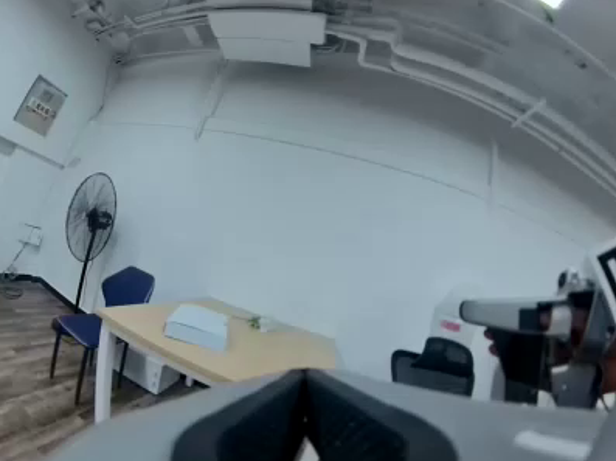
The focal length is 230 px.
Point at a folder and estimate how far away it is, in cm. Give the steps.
Position in the image: (196, 323)
Edges: (168, 318), (227, 333)
Apparent size = √((227 − 168)² + (333 − 318)²) = 61 px
Physical size ≈ 25.6 cm
Depth = focal length × physical size / apparent size = 230 × 25.6 / 61 = 96.5 cm
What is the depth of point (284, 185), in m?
1.982
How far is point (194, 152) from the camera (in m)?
2.139
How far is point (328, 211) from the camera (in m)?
1.915
